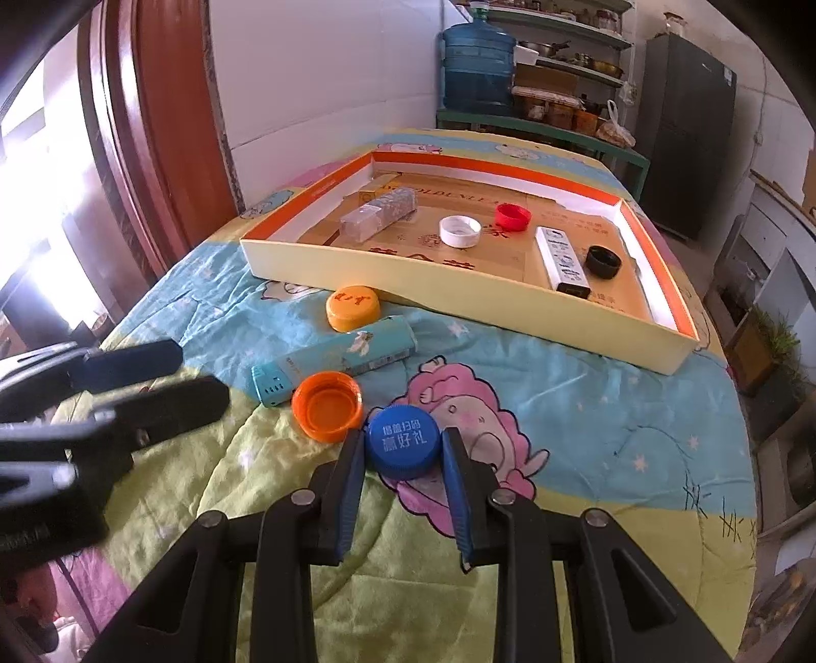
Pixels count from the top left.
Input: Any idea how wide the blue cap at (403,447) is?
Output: About 1.1 inches
